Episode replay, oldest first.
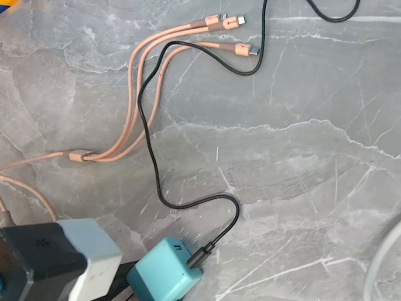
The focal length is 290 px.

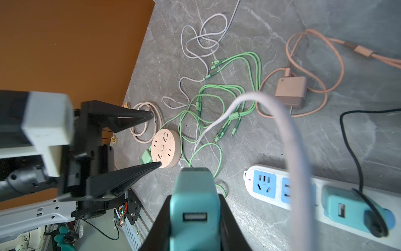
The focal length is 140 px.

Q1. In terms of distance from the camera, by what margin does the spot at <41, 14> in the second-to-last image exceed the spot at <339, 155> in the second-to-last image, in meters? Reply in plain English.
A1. 0.217 m, approximately.

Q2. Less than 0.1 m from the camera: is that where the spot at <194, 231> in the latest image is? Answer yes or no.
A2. yes

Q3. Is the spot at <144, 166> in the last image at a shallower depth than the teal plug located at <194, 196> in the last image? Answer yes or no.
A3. no

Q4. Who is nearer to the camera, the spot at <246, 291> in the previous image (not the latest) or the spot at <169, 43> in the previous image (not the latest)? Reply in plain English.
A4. The spot at <246, 291> in the previous image (not the latest) is closer to the camera.

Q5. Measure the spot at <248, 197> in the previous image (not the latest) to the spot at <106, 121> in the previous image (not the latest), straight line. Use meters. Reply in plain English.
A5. ~0.176 m

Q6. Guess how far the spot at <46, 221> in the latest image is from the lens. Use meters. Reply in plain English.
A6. Its depth is about 0.334 m.

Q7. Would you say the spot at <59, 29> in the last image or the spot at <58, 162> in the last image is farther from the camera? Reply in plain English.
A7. The spot at <59, 29> in the last image.

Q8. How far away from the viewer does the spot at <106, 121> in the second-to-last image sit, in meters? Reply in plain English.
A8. The depth is 0.341 m.

